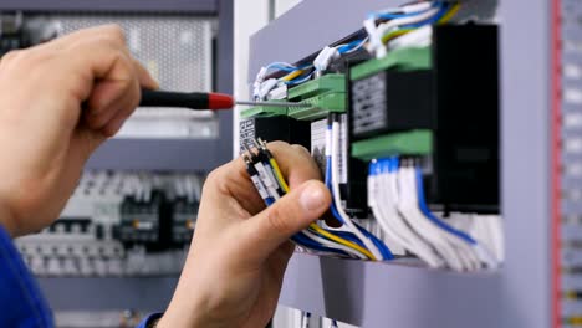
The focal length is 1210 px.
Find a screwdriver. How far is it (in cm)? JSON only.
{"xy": [200, 101], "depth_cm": 69.8}
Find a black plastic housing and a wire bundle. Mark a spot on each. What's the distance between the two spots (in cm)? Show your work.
Black plastic housing: at (445, 114), depth ≈ 59.4 cm
Wire bundle: at (314, 231), depth ≈ 74.3 cm
Difference in the image plane ≈ 9.1 cm
Depth difference = 74.3 - 59.4 = 14.9 cm
Distance = √(difference in the image plane² + depth difference²) = √(9.1² + 14.9²) = 17.5 cm
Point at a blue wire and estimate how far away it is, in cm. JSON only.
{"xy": [340, 219], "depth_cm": 70.6}
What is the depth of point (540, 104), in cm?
55.3
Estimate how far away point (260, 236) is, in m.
0.726
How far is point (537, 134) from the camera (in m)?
0.554
